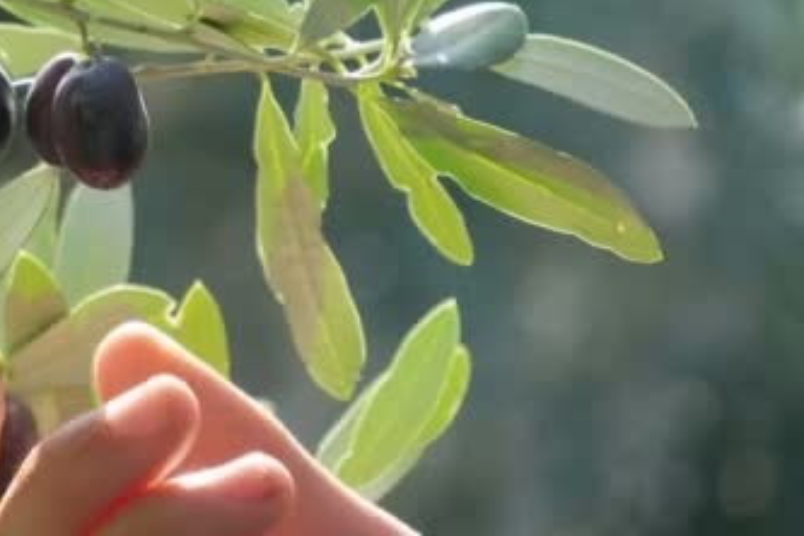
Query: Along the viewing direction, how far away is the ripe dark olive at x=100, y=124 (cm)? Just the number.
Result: 60.5
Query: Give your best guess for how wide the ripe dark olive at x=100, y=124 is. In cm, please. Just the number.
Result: 1.6
